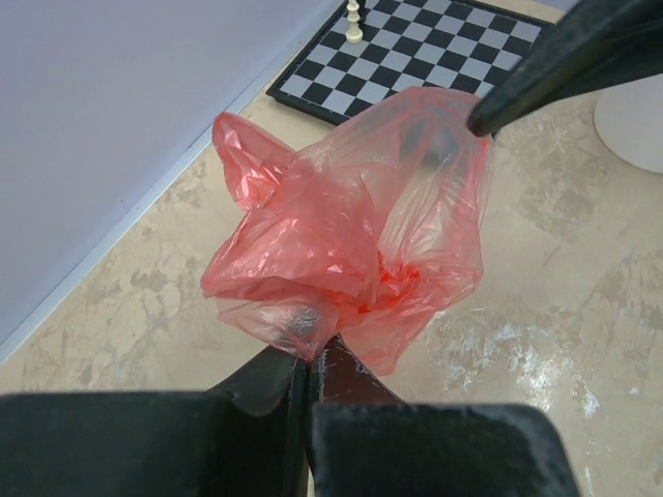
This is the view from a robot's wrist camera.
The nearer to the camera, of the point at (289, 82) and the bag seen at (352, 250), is the bag seen at (352, 250).
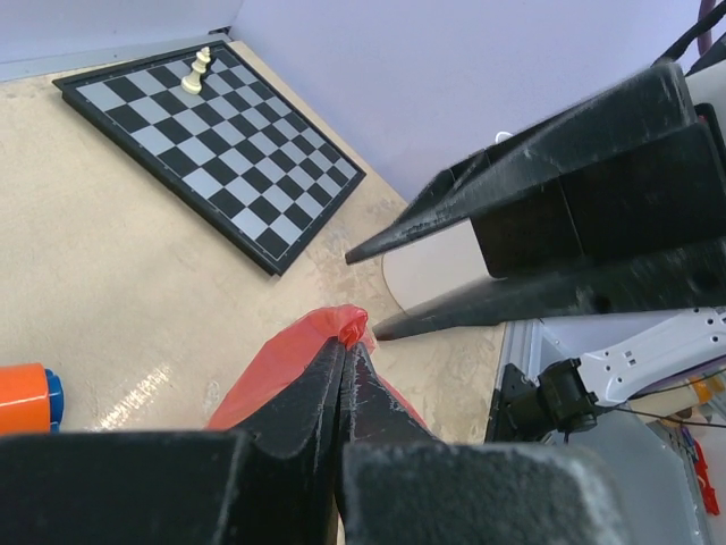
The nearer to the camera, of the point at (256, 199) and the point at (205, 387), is the point at (205, 387).
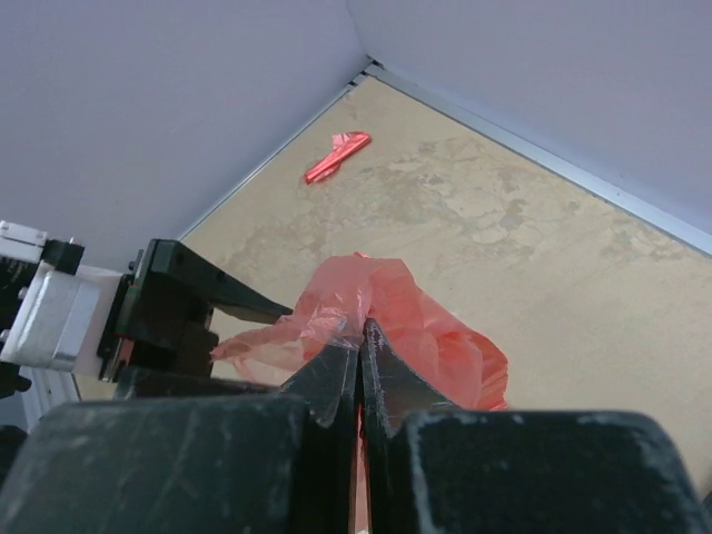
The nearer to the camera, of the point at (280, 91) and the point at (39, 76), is the point at (39, 76).
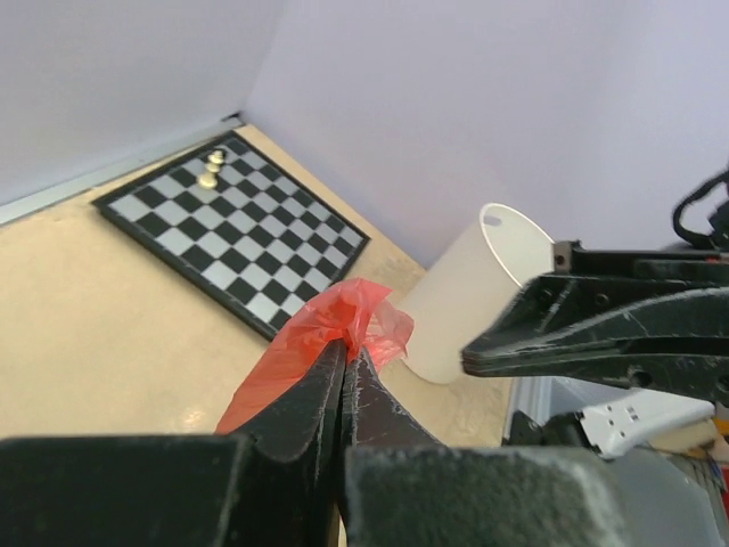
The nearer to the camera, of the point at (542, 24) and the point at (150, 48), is the point at (150, 48).
